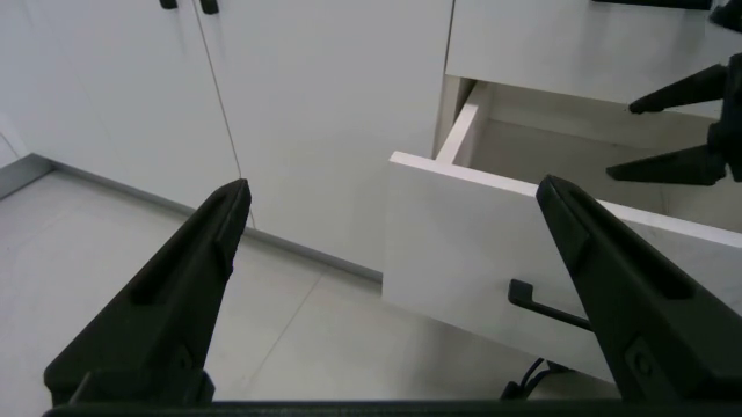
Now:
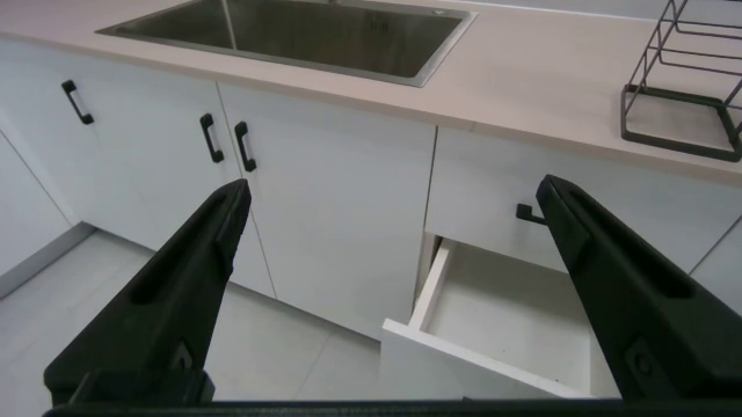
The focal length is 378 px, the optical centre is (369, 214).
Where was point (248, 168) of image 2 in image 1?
[207, 11]
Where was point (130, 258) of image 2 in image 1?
[87, 197]
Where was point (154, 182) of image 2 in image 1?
[102, 70]
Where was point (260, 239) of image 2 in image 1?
[231, 135]
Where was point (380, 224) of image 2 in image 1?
[383, 73]
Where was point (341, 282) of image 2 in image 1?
[333, 186]
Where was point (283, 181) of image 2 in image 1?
[254, 27]
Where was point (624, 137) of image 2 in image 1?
out of view
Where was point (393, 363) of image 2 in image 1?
[403, 235]
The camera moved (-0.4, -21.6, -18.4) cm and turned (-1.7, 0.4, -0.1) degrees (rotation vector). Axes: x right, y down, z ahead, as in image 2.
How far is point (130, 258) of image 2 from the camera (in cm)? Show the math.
Same point in image 1: (87, 197)
Lens distortion: small
With the camera's turn undone = (87, 197) rotated by (1.7, -0.4, 0.1) degrees = (82, 185)
Disparity in y = 185 - 258 = -73 px
Pixels from centre = 185 - 214 = -29 px
Depth = (focal length * move down - pixels from centre * move ahead) / disparity = (378 * (-21.6) - (-29) * (-18.4)) / (-73) = (-8164.8 - 533.6) / (-73) = -8698.4 / (-73) = 119.2 cm
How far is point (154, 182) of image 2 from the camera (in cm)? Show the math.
Same point in image 1: (102, 70)
Lens distortion: small
With the camera's turn undone = (102, 70) rotated by (1.7, -0.4, 0.1) degrees = (95, 56)
Disparity in y = 56 - 182 = -126 px
Pixels from centre = 56 - 214 = -158 px
Depth = (focal length * move down - pixels from centre * move ahead) / disparity = (378 * (-21.6) - (-158) * (-18.4)) / (-126) = (-8164.8 - 2907.2) / (-126) = -11072 / (-126) = 87.9 cm
